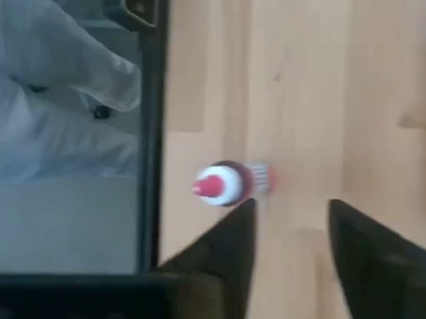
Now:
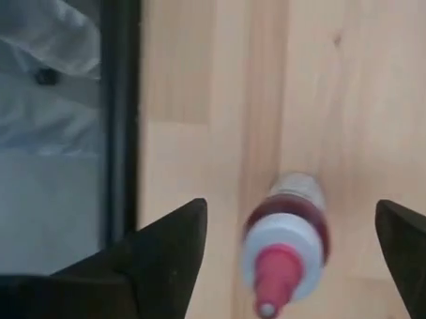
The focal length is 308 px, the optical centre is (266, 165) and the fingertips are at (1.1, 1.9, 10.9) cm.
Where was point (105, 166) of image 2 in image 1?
[142, 166]
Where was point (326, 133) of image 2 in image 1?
[272, 136]
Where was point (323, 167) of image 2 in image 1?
[271, 158]
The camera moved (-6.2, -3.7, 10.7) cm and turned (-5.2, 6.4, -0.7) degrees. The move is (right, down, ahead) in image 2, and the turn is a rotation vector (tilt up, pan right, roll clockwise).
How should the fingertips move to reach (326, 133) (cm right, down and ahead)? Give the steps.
In image 1: (272, 136)
Lens distortion: small
Without the rotation = (272, 136) rotated by (5.2, -6.4, 0.7) degrees = (238, 107)
Shift in x = 238 - 326 = -88 px
Pixels from centre = 238 - 266 = -28 px
Depth = (focal length * move right - pixels from centre * move ahead) / shift = (308 * (-6.2) - (-28) * 10.7) / (-88) = (-1909.6 - (-299.6)) / (-88) = -1610 / (-88) = 18.3 cm
Right of the camera = (x - centre x) * depth / focal length = (326 - 266) * 18.3 / 308 = 3.6 cm
Down from the camera = (y - centre y) * depth / focal length = (133 - 165) * 18.3 / 308 = -1.9 cm
Offset = (right, down, depth) - fingertips = (3.6, -1.9, 18.3) - (1.1, 1.9, 10.9) = (2.5, -3.8, 7.4) cm
Is that point where the fingertips would close? no
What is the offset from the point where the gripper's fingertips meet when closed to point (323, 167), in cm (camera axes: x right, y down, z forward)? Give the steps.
In image 1: (271, 158)
Lens distortion: small
Without the rotation = (271, 158) rotated by (5.2, -6.4, 0.7) degrees = (237, 130)
Shift in x = 237 - 323 = -86 px
Pixels from centre = 237 - 266 = -29 px
Depth = (focal length * move right - pixels from centre * move ahead) / shift = (308 * (-6.2) - (-29) * 10.7) / (-86) = (-1909.6 - (-310.3)) / (-86) = -1599.3 / (-86) = 18.6 cm
Right of the camera = (x - centre x) * depth / focal length = (323 - 266) * 18.6 / 308 = 3.4 cm
Down from the camera = (y - centre y) * depth / focal length = (167 - 165) * 18.6 / 308 = 0.1 cm
Offset = (right, down, depth) - fingertips = (3.4, 0.1, 18.6) - (1.1, 1.9, 10.9) = (2.3, -1.8, 7.7) cm
Is that point where the fingertips would close? no
